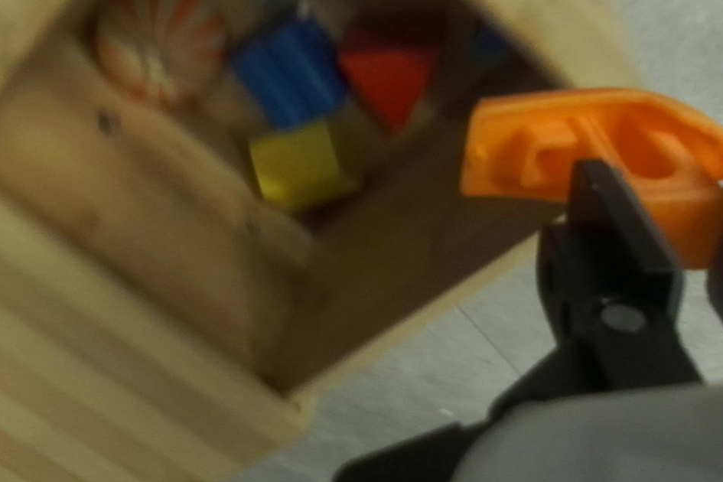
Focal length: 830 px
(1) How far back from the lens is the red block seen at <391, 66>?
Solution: ~32.4 centimetres
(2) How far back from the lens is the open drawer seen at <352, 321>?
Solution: ~30.7 centimetres
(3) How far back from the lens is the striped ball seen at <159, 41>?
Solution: ~34.4 centimetres
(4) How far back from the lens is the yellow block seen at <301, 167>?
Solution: ~36.8 centimetres
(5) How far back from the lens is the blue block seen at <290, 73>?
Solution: ~34.1 centimetres
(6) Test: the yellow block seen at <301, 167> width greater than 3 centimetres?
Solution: Yes
